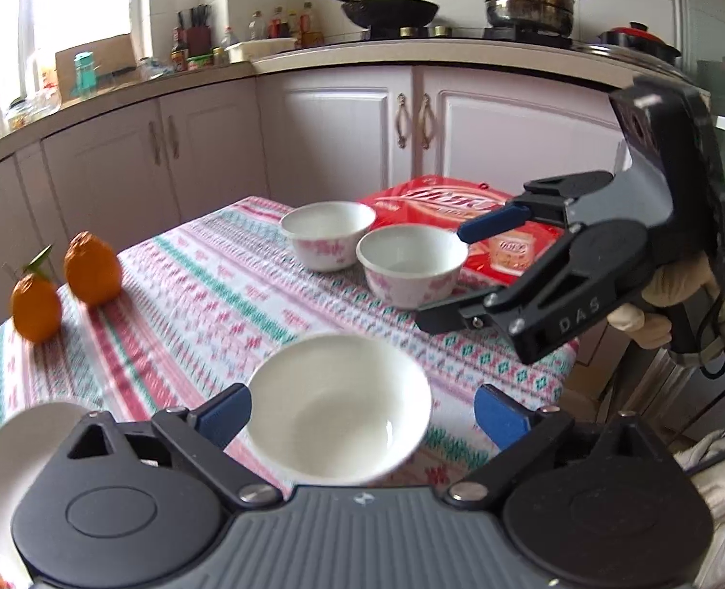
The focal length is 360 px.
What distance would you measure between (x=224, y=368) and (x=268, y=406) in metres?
0.097

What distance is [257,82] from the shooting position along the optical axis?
3.495ft

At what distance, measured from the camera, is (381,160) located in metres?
0.930

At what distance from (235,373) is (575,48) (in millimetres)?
793

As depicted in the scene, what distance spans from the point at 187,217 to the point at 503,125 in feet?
3.226

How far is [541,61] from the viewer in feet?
1.695

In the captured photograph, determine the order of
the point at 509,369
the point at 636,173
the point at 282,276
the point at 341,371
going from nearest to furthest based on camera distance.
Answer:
the point at 636,173 < the point at 341,371 < the point at 509,369 < the point at 282,276

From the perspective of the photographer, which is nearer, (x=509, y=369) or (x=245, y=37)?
(x=509, y=369)

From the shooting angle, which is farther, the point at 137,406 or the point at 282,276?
the point at 282,276

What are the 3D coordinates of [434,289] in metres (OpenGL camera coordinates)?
(0.064, 0.005, -0.320)

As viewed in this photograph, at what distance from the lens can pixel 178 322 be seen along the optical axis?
343 millimetres

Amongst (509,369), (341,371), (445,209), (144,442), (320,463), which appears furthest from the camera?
(445,209)

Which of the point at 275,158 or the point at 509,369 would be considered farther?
the point at 275,158

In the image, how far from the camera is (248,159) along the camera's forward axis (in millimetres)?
1190

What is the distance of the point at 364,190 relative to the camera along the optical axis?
102.4 cm

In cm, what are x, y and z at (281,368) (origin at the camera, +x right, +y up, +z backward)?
(-5.3, -4.9, -22.9)

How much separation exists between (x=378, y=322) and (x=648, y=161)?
264mm

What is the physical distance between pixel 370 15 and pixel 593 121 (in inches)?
27.75

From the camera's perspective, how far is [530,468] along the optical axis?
0.216 ft

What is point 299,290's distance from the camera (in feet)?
1.264

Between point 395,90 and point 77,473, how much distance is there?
36.43 inches

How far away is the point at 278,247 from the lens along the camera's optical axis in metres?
0.471

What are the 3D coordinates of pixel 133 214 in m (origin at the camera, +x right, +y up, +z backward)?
(-0.701, 0.248, -0.921)
